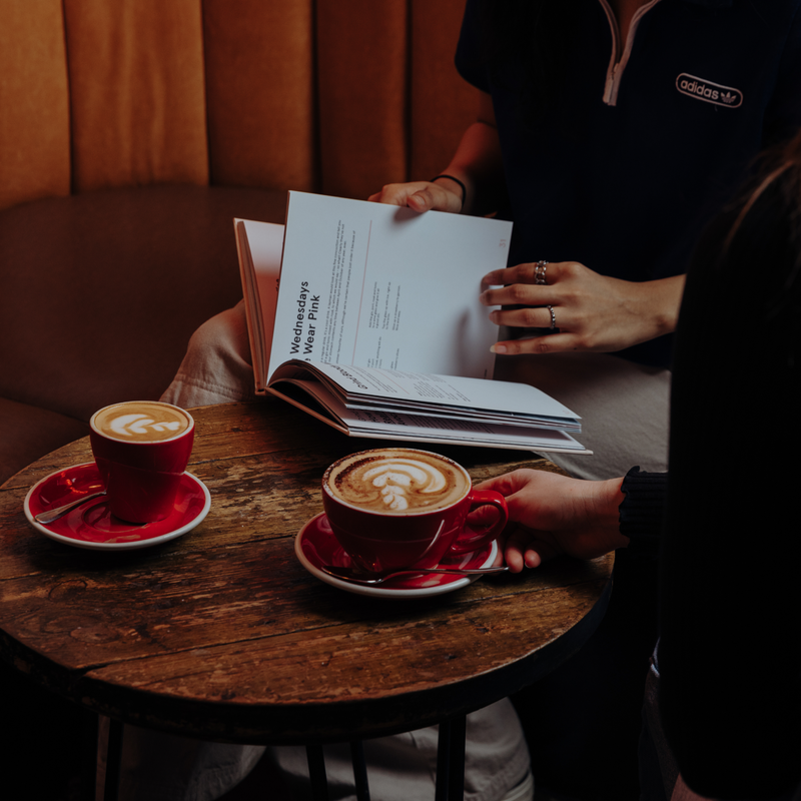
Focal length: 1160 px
**Question:** Range to the red saucer at (411,586)?
**Answer:** 31.4 inches

**Question:** Tell me the distance between the camera and the silver spoon at (392,573).
**Answer:** 31.5 inches

**Question:** the spot at (748,441) or the spot at (576,625) nearer to camera
**Answer:** the spot at (748,441)

